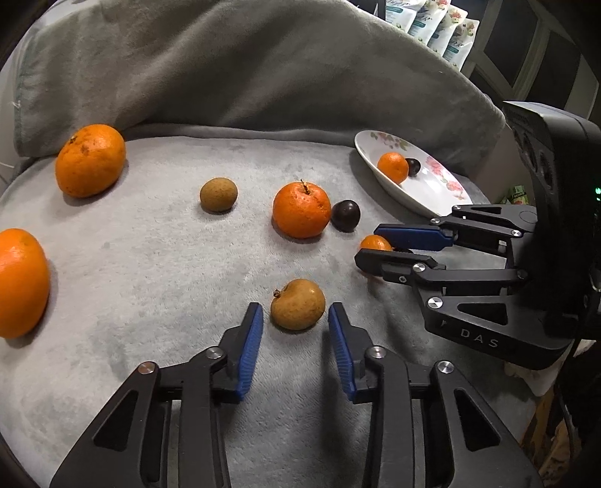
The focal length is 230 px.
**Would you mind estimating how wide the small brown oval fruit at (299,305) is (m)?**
approx. 0.029 metres

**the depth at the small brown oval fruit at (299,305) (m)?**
approx. 0.111 metres

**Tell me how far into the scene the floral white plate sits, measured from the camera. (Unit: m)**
approx. 0.267 metres

